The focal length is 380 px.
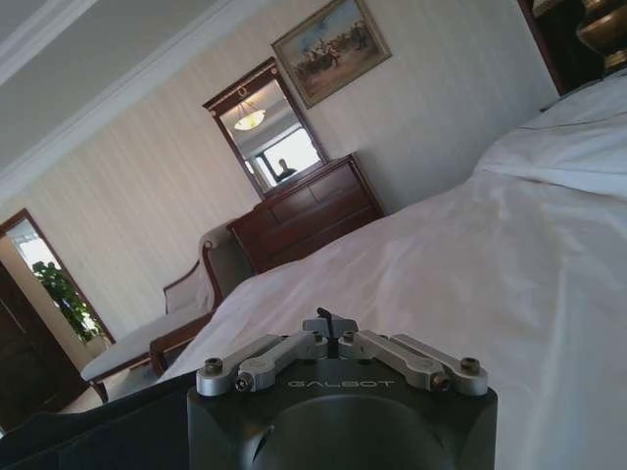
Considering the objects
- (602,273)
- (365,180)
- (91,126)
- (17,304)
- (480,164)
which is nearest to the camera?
(602,273)

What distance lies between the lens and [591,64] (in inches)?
104.94

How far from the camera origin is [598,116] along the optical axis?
84.6 cm

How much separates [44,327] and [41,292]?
17.48 inches

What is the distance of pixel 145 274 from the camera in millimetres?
3961

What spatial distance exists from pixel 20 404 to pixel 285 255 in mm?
3307

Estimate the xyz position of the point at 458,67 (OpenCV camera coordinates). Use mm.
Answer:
(1172, -1348, 2984)

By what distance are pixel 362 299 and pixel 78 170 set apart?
3968mm

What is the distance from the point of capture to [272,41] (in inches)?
125.26

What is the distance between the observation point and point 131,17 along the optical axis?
8.788ft

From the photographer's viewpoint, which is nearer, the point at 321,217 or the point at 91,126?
the point at 321,217

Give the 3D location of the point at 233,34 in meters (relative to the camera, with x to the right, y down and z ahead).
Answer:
(-0.638, -1.730, 3.226)

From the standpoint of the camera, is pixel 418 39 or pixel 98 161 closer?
pixel 418 39

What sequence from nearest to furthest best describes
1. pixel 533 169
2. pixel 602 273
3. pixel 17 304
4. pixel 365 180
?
1. pixel 602 273
2. pixel 533 169
3. pixel 365 180
4. pixel 17 304

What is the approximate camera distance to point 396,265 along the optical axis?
31.13 inches

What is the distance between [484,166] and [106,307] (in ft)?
13.52

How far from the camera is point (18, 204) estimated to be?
13.181 ft

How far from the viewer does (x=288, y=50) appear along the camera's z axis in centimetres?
317.3

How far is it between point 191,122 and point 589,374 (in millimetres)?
3611

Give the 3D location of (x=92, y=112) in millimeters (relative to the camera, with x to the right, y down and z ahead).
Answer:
(-2001, -1176, 3521)

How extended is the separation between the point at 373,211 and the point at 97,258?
9.712ft

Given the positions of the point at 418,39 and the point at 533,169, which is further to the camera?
the point at 418,39

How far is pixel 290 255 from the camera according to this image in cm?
311.2
